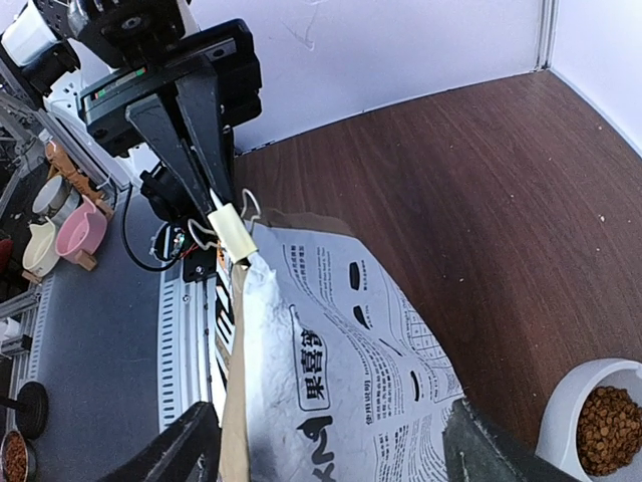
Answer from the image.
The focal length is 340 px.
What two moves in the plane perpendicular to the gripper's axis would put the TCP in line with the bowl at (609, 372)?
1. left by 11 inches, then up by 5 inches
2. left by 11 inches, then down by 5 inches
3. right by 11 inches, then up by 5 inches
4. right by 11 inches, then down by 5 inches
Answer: 4. right by 11 inches, then down by 5 inches
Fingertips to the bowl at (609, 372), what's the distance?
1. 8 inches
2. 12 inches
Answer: 2. 12 inches
